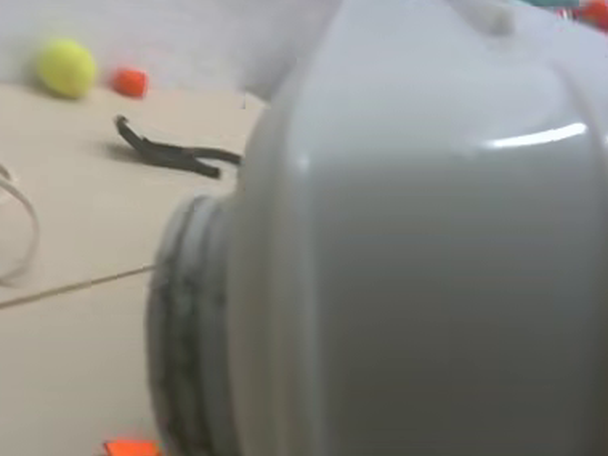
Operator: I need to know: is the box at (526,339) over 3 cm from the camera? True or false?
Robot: True
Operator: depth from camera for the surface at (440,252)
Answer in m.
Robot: 0.068 m
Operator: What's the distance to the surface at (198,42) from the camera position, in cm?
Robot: 92.7 cm
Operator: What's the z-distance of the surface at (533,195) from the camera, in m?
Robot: 0.070 m
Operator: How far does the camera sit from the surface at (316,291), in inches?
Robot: 2.7 in
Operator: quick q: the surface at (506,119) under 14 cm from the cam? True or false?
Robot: True
